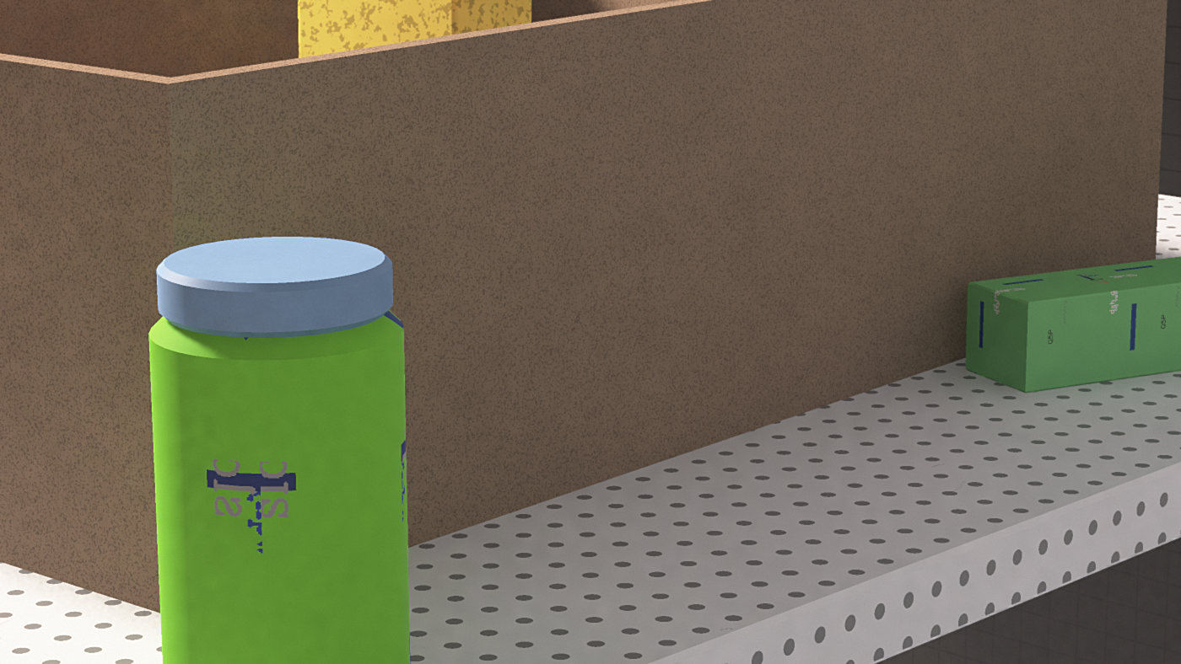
How far into the scene is the spot at (45, 548), counting from the camera? Answer in mm.
Answer:
928 mm.
Has the jar at (280, 454) got more than 600 mm of space between it and the camera?
Answer:
Yes.
Would you say the spot at (277, 491) lies more than 530 mm from where the camera is?
Answer:
Yes.
Depth estimate for the spot at (653, 0), please. Answer in mm.
Answer:
1483 mm.
The spot at (264, 20) is how far from the camera? Answer in mm.
Answer:
1403 mm.
Which is at less depth: the spot at (773, 258) or the spot at (1164, 249)?
Answer:
The spot at (773, 258).
What is the depth value of the spot at (374, 29)? Answer in mm.
Answer:
1302 mm.
